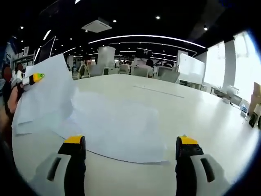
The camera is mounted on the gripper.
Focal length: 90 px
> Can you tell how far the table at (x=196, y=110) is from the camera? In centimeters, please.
25.9 cm
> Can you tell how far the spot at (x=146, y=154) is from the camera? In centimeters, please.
10.5 cm
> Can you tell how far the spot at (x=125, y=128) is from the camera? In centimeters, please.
15.7 cm
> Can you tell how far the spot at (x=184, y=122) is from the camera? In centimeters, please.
18.5 cm
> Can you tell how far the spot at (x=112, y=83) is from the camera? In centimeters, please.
52.8 cm
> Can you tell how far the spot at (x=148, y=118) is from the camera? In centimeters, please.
19.9 cm
